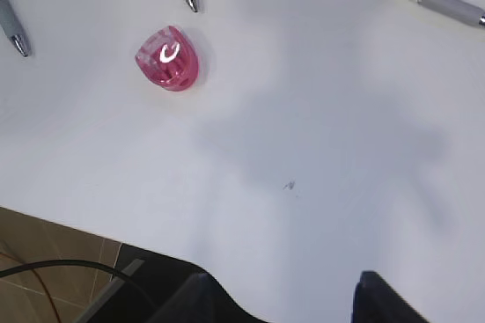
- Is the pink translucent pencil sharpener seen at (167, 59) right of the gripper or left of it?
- left
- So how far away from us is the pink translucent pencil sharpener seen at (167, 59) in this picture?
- 11.7 inches
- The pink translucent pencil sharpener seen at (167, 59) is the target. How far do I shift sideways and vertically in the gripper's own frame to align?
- left: 2.8 inches / up: 1.4 inches
